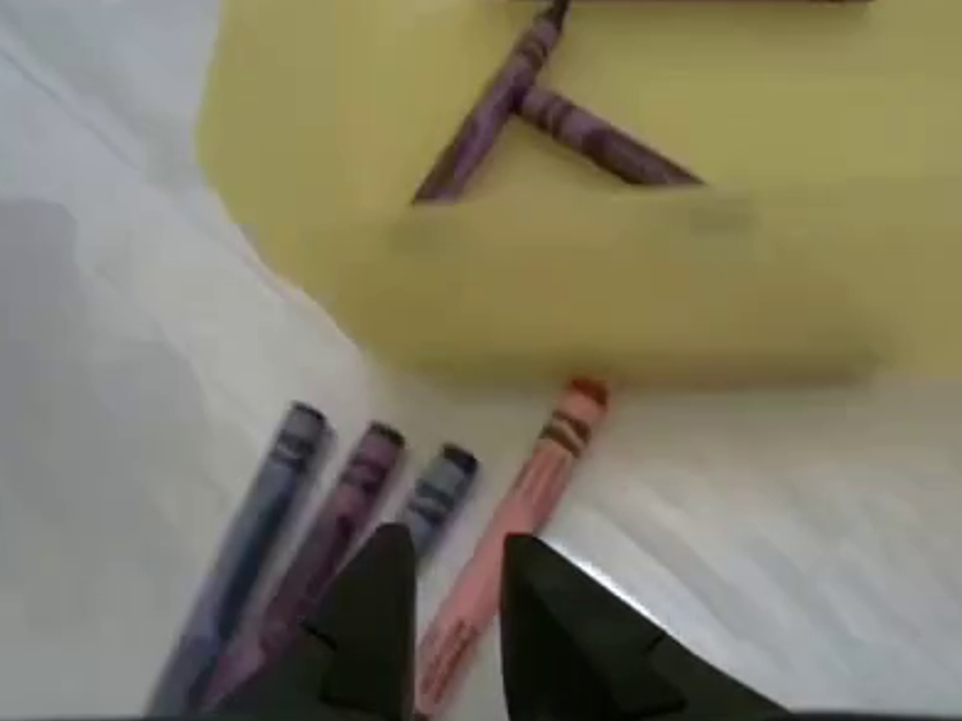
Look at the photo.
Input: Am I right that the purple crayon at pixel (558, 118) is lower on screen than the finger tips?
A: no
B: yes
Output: A: no
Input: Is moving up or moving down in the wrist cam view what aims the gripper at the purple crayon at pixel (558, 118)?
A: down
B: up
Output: B: up
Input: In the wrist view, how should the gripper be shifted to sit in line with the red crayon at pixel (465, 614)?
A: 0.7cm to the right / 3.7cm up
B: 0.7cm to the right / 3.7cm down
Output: B: 0.7cm to the right / 3.7cm down
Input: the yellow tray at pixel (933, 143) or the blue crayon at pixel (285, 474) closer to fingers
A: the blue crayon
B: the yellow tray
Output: A: the blue crayon
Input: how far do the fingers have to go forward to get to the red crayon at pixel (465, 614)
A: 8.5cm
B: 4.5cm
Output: B: 4.5cm
